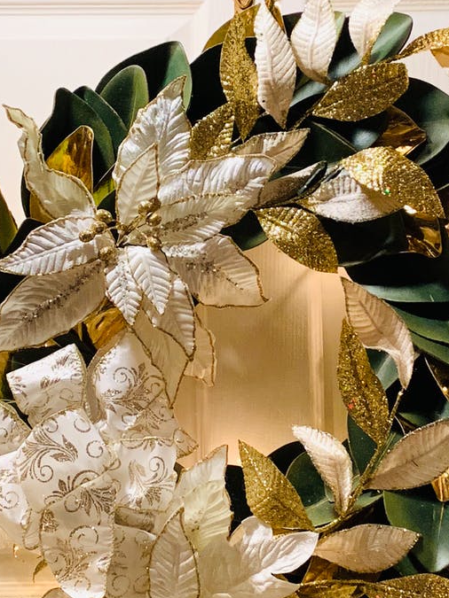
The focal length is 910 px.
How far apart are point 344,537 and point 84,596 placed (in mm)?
206

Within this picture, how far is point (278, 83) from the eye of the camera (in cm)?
75

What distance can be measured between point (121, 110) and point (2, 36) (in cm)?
24

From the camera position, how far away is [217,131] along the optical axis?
29.4 inches

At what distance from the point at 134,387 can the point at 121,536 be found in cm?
11

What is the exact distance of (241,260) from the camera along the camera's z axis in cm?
71

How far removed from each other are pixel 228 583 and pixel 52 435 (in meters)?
0.17

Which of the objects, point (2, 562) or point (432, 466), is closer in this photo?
point (432, 466)

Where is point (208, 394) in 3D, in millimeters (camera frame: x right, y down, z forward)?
(-15, 92, 878)

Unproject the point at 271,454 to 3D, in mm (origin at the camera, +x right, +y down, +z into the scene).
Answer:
(43, 144, 840)

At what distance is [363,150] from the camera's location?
74cm

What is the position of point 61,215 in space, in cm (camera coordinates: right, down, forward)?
(-13, -7, 72)

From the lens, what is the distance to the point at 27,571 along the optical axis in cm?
87

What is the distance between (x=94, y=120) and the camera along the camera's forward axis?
0.77 metres

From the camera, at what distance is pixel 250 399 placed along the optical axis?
2.88 feet

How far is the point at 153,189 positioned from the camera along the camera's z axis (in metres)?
0.70

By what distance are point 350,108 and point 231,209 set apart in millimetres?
140

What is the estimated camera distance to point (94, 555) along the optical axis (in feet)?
2.21

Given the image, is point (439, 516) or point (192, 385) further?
point (192, 385)

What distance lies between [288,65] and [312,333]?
27 centimetres
